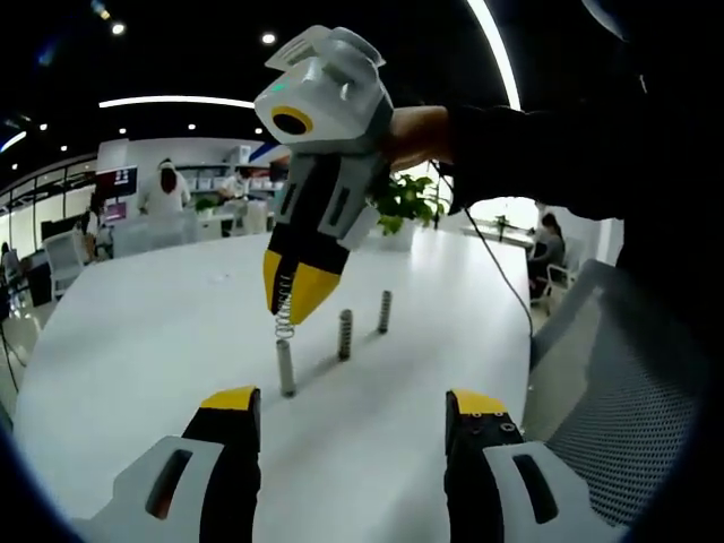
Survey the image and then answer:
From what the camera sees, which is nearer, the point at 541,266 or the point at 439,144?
the point at 439,144

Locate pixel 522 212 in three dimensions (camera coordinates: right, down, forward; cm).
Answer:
(257.3, -108.2, 307.9)

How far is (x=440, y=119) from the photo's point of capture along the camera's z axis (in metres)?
0.167

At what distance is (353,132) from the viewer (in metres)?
0.122

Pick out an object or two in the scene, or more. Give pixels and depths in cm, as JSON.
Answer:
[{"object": "pin", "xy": [285, 369], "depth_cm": 18.9}, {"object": "sprung pins", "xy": [345, 335], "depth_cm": 25.3}]

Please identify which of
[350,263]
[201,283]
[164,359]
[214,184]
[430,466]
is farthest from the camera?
[214,184]

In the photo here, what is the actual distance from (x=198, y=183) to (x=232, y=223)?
69.44 inches

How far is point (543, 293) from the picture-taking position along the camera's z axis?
266.3 centimetres

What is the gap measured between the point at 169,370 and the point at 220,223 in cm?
290.4

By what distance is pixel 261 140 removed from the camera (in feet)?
13.179

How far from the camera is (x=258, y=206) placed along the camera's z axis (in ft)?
9.006

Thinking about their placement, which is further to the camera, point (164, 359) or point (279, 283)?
point (164, 359)

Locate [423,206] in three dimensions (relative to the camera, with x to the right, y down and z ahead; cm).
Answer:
(24.2, -28.2, 86.8)

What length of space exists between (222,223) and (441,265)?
287.7 cm

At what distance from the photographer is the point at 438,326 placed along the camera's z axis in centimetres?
35.0

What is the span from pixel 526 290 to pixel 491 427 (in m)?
0.627

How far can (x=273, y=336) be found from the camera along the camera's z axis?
0.962 ft

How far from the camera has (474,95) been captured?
8.241 feet
